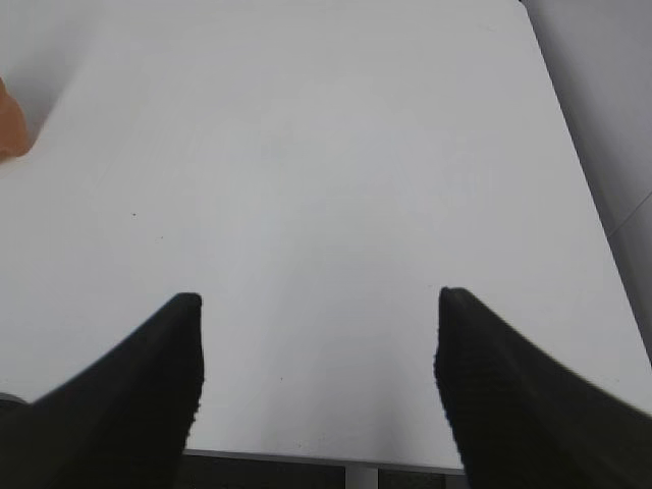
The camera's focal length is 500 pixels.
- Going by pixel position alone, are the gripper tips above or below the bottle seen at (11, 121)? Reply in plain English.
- In the image, the gripper tips are below the bottle seen at (11, 121).
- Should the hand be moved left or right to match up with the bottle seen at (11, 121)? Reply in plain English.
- My answer: left.
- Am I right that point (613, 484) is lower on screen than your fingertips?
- Yes.
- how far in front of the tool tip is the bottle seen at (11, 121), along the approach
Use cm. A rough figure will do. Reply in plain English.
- Estimated 31 cm.
